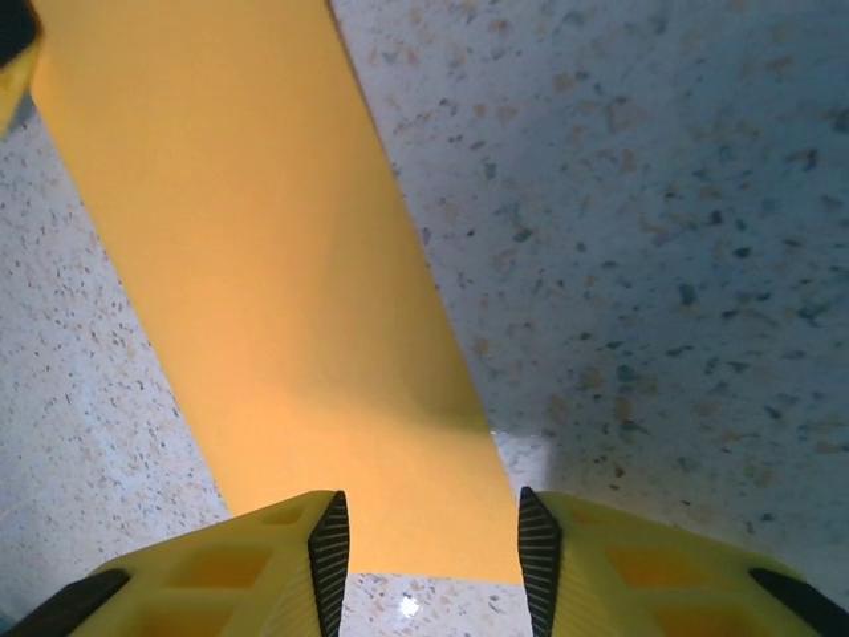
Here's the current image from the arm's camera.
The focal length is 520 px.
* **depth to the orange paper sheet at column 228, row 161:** 115 mm
